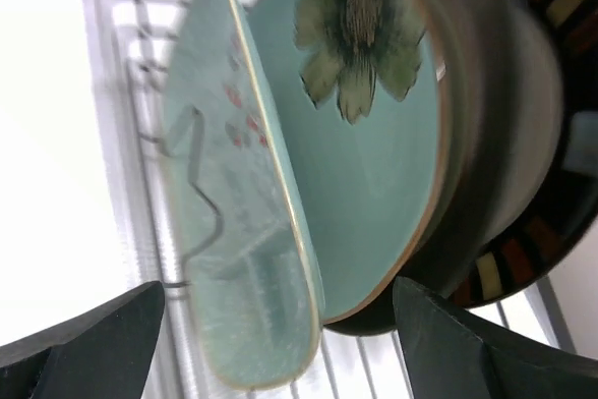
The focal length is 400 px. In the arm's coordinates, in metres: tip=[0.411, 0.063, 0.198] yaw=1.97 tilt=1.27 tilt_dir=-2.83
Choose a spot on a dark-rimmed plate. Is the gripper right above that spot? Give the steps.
Dark-rimmed plate: at (539, 194)
Spot straight below the gripper: (225, 345)
Offset right in the image ≈ 0.130 m
Offset up in the image ≈ 0.054 m
Image right, in the arm's axes = (cos(yaw), sin(yaw)) = (cos(1.97), sin(1.97)) = (-0.389, 0.921)
Image up, in the arm's axes = (-sin(yaw), cos(yaw)) = (-0.921, -0.389)
Move = offset right · image right + offset up · image up = 0.130 · (-0.389, 0.921) + 0.054 · (-0.921, -0.389) = (-0.100, 0.099) m
Target = tip + move = (0.411, 0.063) + (-0.100, 0.099) = (0.311, 0.162) m
Length of the move = √((-0.100)² + 0.099²) = 0.141 m
Lined up (within 0.02 m)? 0.141 ≥ 0.02, so no
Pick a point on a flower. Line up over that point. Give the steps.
Flower: at (359, 42)
Spot straight below the gripper: (225, 345)
Offset right in the image ≈ 0.042 m
Offset up in the image ≈ 0.134 m
Image right, in the arm's axes = (cos(yaw), sin(yaw)) = (cos(1.97), sin(1.97)) = (-0.389, 0.921)
Image up, in the arm's axes = (-sin(yaw), cos(yaw)) = (-0.921, -0.389)
Move = offset right · image right + offset up · image up = 0.042 · (-0.389, 0.921) + 0.134 · (-0.921, -0.389) = (-0.140, -0.013) m
Target = tip + move = (0.411, 0.063) + (-0.140, -0.013) = (0.271, 0.050) m
Length of the move = √((-0.140)² + (-0.013)²) = 0.141 m
Lined up already (within 0.02 m)? 0.141 ≥ 0.02, so no
